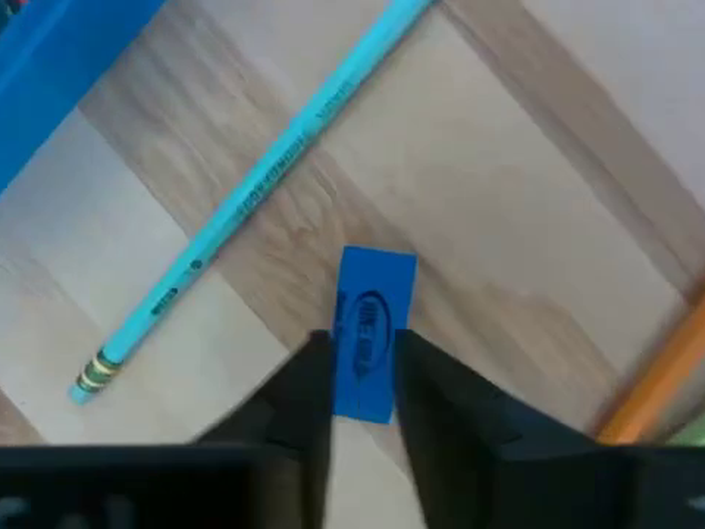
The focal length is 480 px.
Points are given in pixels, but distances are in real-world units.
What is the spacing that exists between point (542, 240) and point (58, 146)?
14.5cm

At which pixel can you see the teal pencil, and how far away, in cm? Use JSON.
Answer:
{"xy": [254, 197], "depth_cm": 13.3}

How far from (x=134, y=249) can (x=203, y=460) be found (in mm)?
124

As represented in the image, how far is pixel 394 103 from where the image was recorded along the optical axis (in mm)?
129

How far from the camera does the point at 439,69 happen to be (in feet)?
0.417

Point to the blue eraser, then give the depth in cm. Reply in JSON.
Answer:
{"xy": [367, 334], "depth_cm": 12.6}

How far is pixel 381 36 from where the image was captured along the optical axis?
0.401 ft

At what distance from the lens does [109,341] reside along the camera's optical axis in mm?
143

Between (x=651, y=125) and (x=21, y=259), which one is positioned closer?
(x=651, y=125)

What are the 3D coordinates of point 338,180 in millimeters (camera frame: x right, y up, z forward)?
(-4, 24, 134)

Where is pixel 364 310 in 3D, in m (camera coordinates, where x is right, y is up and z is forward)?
(0.003, -0.012, 0.126)

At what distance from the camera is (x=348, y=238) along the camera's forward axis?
0.445 feet

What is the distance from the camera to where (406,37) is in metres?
0.127

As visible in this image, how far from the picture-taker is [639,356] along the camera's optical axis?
132 millimetres

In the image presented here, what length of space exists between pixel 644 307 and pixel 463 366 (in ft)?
0.239

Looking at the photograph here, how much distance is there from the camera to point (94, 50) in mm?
122

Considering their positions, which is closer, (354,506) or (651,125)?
(651,125)

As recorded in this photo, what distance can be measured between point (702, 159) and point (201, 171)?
0.433 feet
